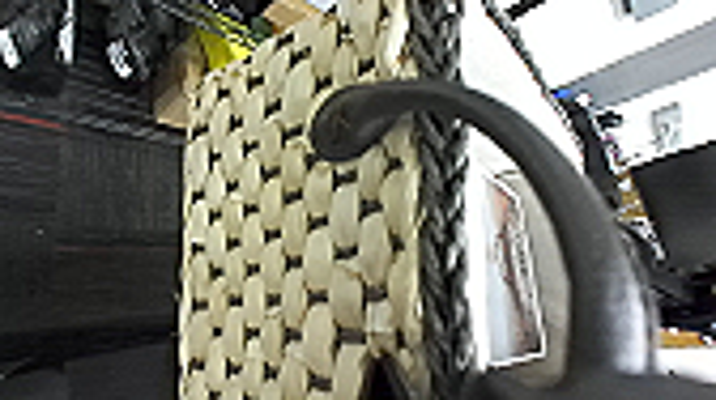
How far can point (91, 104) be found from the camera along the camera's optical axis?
947 millimetres

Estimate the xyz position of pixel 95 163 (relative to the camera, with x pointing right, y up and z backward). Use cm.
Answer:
(-61.5, 11.2, -90.9)

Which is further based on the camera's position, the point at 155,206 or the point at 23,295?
the point at 155,206

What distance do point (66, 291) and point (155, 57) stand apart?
697mm

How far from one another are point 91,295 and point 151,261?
0.165 metres

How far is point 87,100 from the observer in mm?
943

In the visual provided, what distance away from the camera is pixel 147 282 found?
0.951m

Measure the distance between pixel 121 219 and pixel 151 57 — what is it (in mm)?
490

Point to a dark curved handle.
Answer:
(534,146)

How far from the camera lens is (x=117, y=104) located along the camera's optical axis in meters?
1.009

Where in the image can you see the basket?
[313,240]

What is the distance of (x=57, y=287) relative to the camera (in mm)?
783

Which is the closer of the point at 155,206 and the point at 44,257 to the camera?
the point at 44,257

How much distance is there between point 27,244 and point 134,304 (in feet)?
0.820

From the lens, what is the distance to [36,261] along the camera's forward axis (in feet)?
2.540

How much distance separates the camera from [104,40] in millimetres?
1041

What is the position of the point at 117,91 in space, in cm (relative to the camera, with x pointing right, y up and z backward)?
(-63.9, 32.4, -103.0)

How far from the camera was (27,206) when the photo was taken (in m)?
0.809
